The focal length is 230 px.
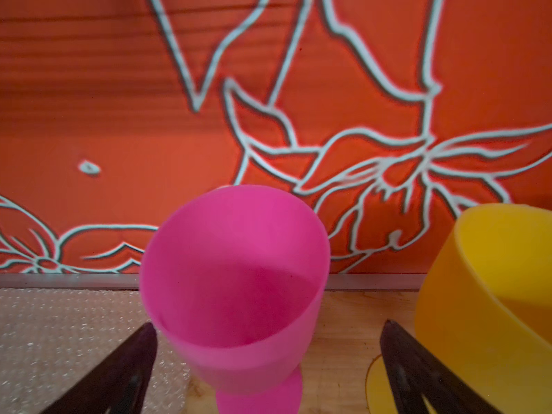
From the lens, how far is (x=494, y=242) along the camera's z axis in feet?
0.424

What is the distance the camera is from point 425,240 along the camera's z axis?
0.896ft

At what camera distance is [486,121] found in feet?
0.655

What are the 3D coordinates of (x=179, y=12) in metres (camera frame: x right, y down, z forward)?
(-0.066, -0.124, 0.155)

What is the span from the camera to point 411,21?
0.159 meters

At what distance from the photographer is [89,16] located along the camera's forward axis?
157 millimetres

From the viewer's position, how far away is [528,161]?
0.725ft

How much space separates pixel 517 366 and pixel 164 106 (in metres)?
0.243

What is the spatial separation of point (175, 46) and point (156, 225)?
6.77 inches

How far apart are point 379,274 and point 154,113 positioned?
29.6 cm

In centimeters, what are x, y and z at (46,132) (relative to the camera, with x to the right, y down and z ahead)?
(-20.8, -6.3, 20.5)

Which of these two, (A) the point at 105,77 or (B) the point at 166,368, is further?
(B) the point at 166,368

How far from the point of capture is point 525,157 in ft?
0.719

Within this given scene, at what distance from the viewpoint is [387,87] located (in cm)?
18.3

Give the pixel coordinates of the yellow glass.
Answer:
[519,286]

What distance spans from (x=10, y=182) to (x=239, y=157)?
24.0cm

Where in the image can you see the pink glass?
(235, 272)

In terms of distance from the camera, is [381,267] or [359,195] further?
[381,267]

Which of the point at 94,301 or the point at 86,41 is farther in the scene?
the point at 94,301
